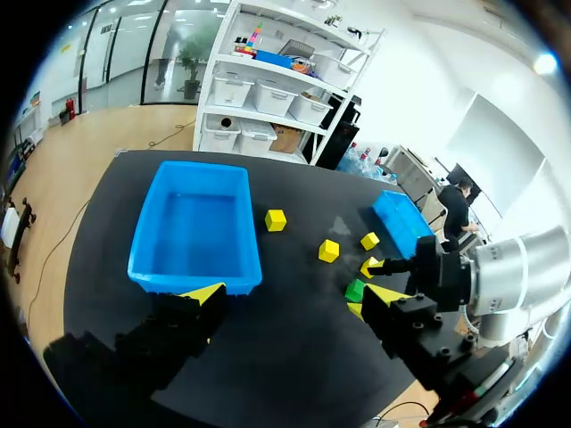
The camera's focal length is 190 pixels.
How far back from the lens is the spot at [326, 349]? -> 242 mm
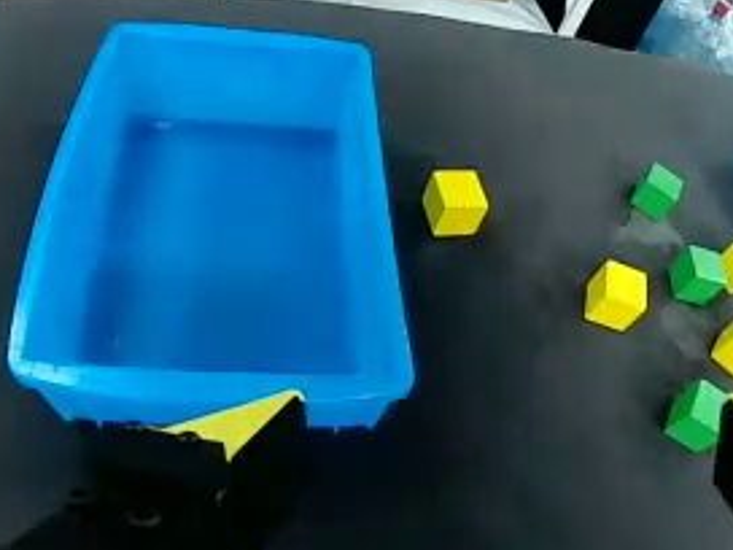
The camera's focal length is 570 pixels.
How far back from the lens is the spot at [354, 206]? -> 307 mm
